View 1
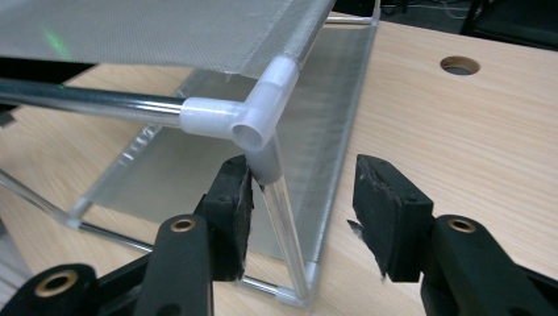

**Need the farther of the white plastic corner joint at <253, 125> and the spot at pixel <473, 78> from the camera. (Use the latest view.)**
the spot at pixel <473, 78>

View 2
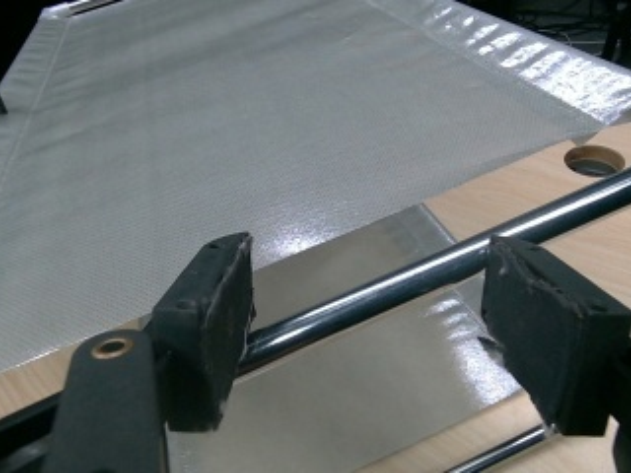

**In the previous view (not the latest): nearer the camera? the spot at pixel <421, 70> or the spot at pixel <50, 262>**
the spot at pixel <50, 262>

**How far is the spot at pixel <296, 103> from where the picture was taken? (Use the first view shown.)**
389mm

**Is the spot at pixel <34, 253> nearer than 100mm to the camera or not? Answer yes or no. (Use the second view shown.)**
no

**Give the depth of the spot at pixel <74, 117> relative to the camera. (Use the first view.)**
437mm

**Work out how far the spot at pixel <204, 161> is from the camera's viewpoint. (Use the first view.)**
340mm

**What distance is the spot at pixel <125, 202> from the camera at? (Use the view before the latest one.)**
315mm

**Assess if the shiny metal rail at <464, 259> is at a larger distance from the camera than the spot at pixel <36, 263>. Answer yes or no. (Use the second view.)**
no

